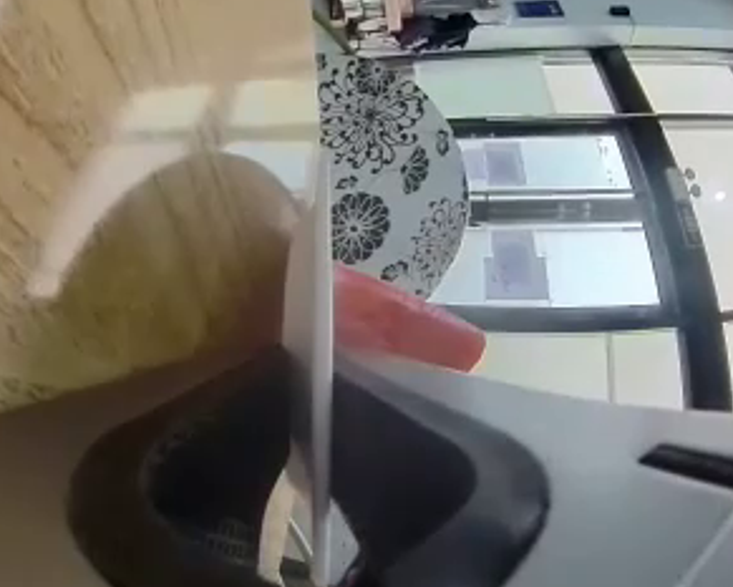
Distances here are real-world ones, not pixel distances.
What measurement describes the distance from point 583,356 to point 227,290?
2.67m

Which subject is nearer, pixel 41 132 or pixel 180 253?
pixel 41 132

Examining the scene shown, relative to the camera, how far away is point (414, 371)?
0.316 feet

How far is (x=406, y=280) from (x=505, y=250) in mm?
2313

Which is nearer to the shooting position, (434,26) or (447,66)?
(434,26)

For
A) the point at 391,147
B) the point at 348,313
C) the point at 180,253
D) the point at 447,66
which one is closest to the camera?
the point at 180,253

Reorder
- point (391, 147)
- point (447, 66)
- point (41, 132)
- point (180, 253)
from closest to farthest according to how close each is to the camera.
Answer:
point (41, 132), point (180, 253), point (391, 147), point (447, 66)

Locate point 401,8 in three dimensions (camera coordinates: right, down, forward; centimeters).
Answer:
(34.8, -209.3, 233.4)

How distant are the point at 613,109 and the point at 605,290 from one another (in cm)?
148.7

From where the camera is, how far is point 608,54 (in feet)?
8.89

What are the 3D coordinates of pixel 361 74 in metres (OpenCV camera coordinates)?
(0.001, -0.294, 0.458)

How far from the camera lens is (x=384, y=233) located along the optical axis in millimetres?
499

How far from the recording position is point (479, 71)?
9.588 ft

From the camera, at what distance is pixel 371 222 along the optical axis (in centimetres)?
49.9

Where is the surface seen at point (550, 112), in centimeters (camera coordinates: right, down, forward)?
(154.6, -135.4, 274.7)

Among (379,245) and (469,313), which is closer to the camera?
(379,245)

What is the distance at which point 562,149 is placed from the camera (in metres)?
2.67

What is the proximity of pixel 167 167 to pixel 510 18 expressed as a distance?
3.69 m

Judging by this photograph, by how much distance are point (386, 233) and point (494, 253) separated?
7.518 ft

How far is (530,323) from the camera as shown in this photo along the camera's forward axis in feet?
8.09

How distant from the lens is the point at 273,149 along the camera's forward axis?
0.12 m

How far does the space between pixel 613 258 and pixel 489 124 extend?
53.04 inches

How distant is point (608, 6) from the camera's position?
2.56 m
